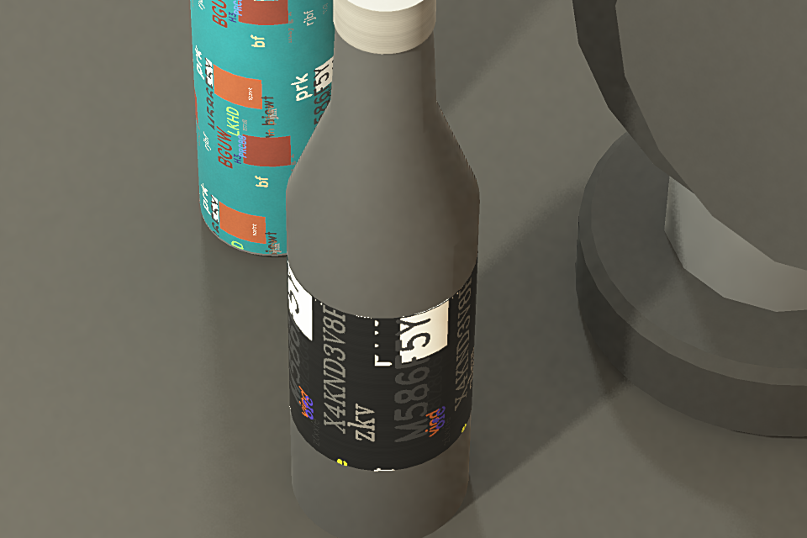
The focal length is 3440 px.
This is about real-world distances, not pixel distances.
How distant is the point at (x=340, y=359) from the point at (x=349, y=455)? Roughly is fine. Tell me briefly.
Just about 5 cm.
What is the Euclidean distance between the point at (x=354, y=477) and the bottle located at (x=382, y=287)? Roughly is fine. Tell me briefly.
approx 9 cm
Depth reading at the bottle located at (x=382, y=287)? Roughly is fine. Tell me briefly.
105 cm.
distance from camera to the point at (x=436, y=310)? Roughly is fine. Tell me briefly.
About 106 cm from the camera.
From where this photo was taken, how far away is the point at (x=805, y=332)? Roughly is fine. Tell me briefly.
Maybe 116 cm.
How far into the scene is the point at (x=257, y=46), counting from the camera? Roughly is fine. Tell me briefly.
Looks like 115 cm.
